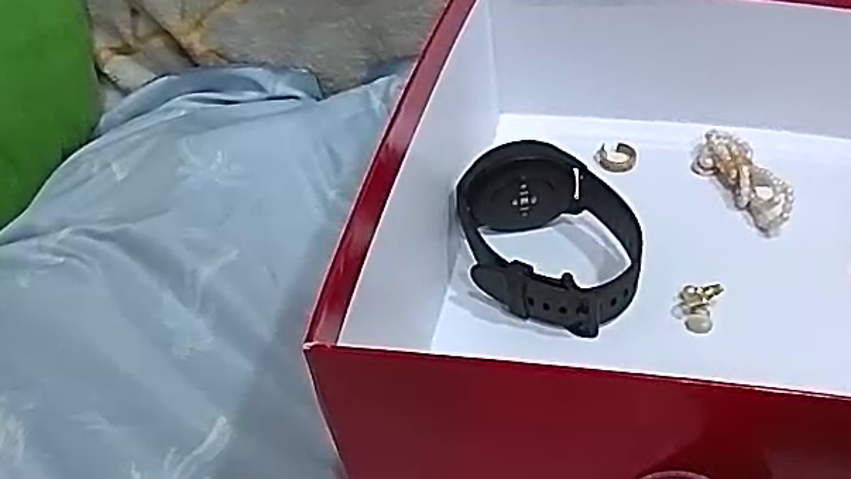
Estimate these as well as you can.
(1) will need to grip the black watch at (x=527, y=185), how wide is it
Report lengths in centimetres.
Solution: 8.1 cm
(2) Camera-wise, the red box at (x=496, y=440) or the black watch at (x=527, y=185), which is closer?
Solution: the red box
